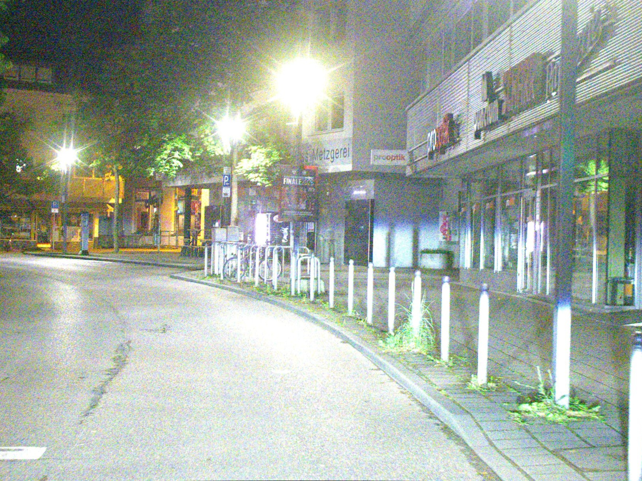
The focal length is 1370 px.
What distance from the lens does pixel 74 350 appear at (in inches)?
680

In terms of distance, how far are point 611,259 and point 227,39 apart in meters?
26.2

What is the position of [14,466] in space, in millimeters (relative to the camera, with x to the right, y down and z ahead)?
(-1989, 1456, 8882)

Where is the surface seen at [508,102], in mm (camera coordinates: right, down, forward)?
(3342, -2446, 24519)

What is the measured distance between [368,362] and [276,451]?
6.23 m

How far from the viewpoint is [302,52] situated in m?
47.1

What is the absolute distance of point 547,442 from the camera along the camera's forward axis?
960 centimetres

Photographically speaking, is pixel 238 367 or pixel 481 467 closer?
pixel 481 467

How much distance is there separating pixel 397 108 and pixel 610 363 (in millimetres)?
32639

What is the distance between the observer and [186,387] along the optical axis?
13.1 m

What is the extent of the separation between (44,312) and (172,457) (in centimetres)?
1522

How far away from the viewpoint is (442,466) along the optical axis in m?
8.96

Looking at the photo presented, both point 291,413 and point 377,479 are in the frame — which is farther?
point 291,413

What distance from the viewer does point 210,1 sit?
50.3 m

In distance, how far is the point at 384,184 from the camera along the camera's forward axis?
47.4 metres

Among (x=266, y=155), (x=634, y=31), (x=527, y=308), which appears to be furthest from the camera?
(x=266, y=155)

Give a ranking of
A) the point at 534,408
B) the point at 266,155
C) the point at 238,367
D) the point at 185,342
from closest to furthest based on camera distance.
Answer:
the point at 534,408 → the point at 238,367 → the point at 185,342 → the point at 266,155

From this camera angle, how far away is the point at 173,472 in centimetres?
870

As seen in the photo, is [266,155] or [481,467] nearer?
[481,467]

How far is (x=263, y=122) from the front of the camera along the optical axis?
153ft

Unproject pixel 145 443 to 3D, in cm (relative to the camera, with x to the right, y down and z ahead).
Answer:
(-125, 144, 979)

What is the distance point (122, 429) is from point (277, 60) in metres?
36.2

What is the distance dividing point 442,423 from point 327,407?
47.5 inches
